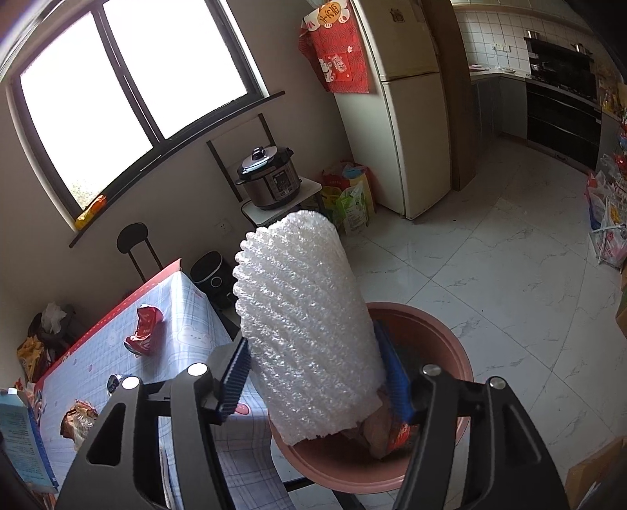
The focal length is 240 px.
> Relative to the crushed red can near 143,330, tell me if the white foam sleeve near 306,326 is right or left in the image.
Right.
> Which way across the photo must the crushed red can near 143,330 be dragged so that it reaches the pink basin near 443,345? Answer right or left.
Right.
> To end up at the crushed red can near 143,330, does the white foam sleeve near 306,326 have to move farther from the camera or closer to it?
Farther.
